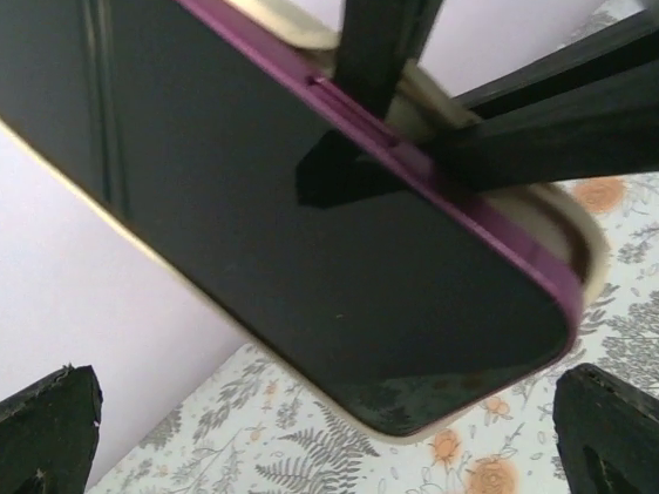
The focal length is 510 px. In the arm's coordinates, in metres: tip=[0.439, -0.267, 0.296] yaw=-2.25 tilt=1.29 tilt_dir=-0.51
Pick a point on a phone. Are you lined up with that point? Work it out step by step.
Phone: pixel (398, 289)
Where the gripper would land if it went straight down: (390, 447)
Error right in the image ≈ 0.020 m
Error up in the image ≈ 0.011 m
Image right, in the arm's axes = (cos(yaw), sin(yaw)) = (cos(-2.25), sin(-2.25)) = (-0.628, -0.778)
Image up, in the arm's axes = (-sin(yaw), cos(yaw)) = (0.778, -0.628)
Move = error right × image right + error up × image up = 0.020 × (-0.628, -0.778) + 0.011 × (0.778, -0.628) = (-0.004, -0.022) m
Goal = tip + move = (0.439, -0.267) + (-0.004, -0.022) = (0.435, -0.289) m
Length of the move = √((-0.004)² + (-0.022)²) = 0.022 m
Lined up (within 0.02 m)? 0.022 ≥ 0.02, so no
